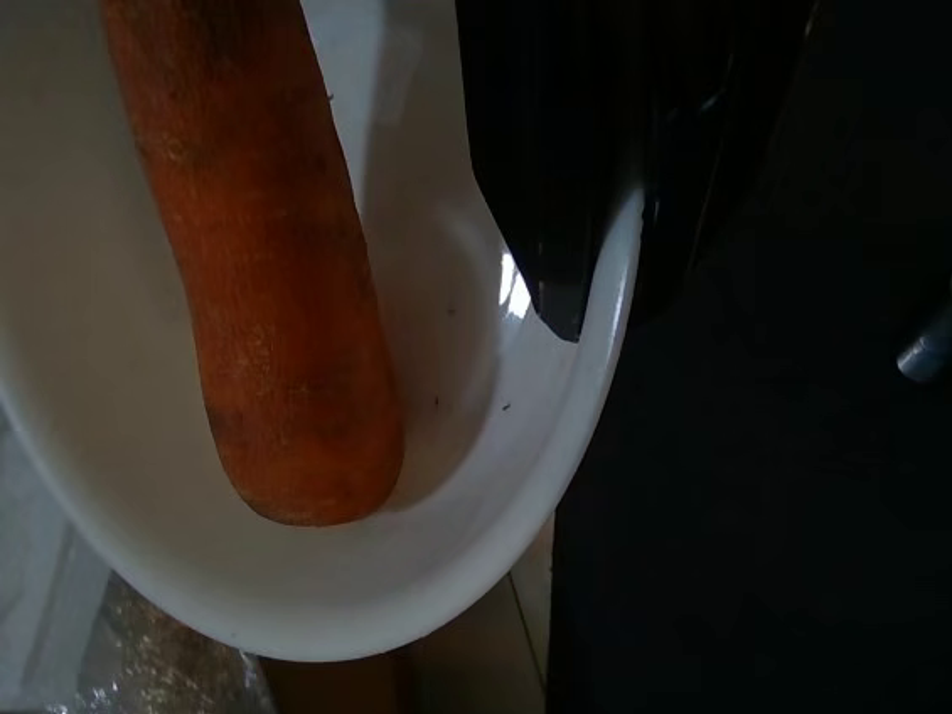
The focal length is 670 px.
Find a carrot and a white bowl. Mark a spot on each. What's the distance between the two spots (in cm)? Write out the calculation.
Carrot: pixel (272, 288), depth ≈ 10.1 cm
White bowl: pixel (336, 591), depth ≈ 11.0 cm
Offset across the image ≈ 4.9 cm
Depth offset = 11.0 - 10.1 = 0.9 cm
Straight-line distance = √(offset across the image² + depth offset²) = √(4.9² + 0.9²) = 5.0 cm
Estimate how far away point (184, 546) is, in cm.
11.9
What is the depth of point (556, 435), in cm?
8.6
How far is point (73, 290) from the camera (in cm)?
13.4
